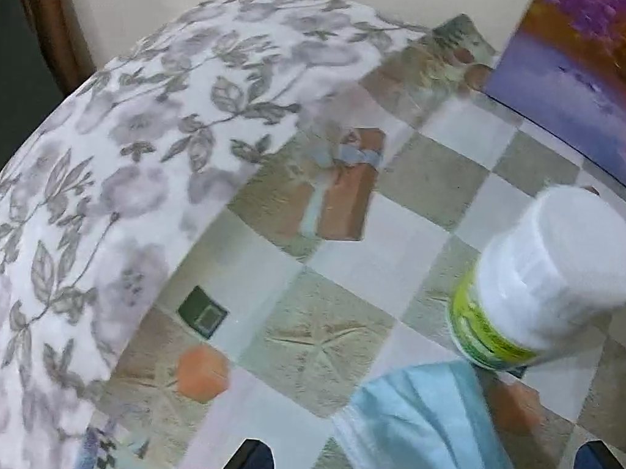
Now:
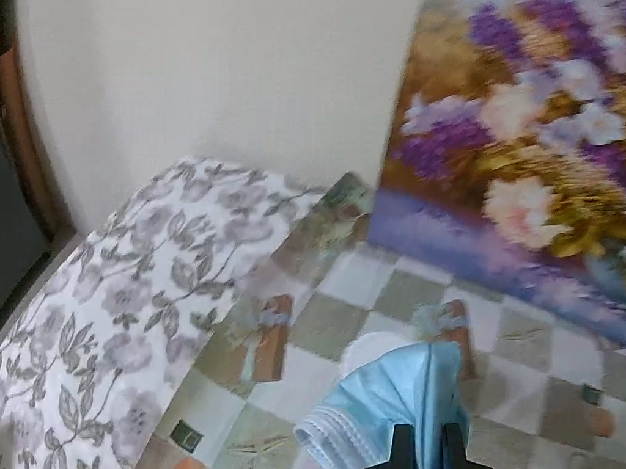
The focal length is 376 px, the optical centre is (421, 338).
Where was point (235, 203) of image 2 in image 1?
[308, 25]
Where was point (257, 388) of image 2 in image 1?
[323, 248]
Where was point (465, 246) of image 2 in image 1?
[612, 128]
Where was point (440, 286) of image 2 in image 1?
[572, 166]
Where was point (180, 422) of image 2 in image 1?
[196, 290]
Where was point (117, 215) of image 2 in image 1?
[148, 39]
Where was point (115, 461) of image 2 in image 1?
[94, 346]
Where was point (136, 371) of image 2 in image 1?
[141, 215]
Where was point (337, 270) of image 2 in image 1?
[447, 114]
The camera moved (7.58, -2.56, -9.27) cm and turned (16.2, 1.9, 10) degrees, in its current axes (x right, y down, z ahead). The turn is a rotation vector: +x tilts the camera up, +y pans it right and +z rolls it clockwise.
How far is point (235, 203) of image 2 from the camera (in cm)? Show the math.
Match in image 1: (308, 25)
Lens distortion: too large to triangulate
Depth by eye ≈ 43.0 cm
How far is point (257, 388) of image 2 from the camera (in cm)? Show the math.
Match in image 1: (323, 248)
Lens distortion: too large to triangulate
Depth by eye ≈ 30.4 cm
